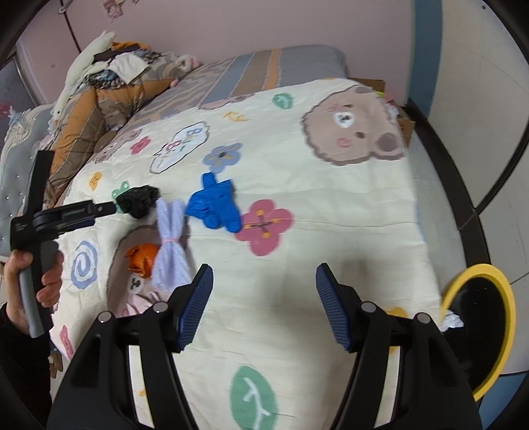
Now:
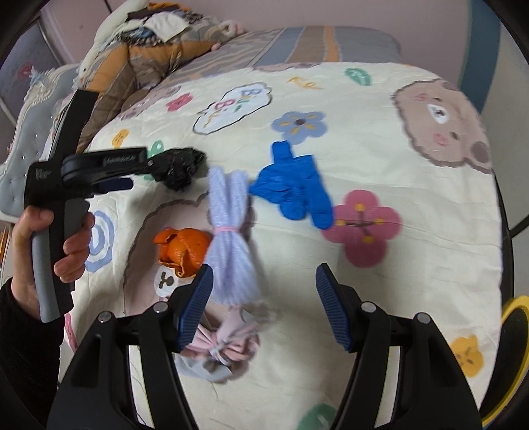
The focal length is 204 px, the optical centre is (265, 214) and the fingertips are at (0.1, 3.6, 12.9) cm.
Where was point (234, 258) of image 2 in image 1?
[174, 258]
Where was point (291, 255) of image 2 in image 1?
[214, 254]
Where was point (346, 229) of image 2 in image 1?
[251, 230]
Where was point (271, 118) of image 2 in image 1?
[204, 154]
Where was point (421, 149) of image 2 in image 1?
[323, 155]
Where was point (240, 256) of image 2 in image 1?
[177, 256]
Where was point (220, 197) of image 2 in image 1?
[164, 219]
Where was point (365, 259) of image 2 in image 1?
[264, 250]
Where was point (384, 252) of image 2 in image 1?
[278, 243]
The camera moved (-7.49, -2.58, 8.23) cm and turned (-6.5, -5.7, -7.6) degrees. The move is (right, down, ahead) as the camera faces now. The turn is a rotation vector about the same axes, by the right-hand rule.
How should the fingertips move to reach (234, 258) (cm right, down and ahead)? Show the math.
In image 1: (174, 258)
Lens distortion: too large to triangulate
Depth by eye ~ 18.8 cm
Right of the camera ~ -3.0 cm
Down from the camera ~ 4.1 cm
Offset = (right, down, depth) - fingertips = (-3.0, 4.1, 18.8) - (0.1, 3.6, 12.9) = (-3.1, 0.5, 5.9) cm
Between the fingers? no
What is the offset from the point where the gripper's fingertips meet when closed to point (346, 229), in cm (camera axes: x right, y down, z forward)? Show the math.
In image 1: (251, 230)
Lens distortion: too large to triangulate
Depth by eye ~ 19.5 cm
Right of the camera ~ 8.2 cm
Down from the camera ~ 1.5 cm
Offset = (right, down, depth) - fingertips = (8.2, 1.5, 19.5) - (0.1, 3.6, 12.9) = (8.1, -2.1, 6.6) cm
Between the fingers? no
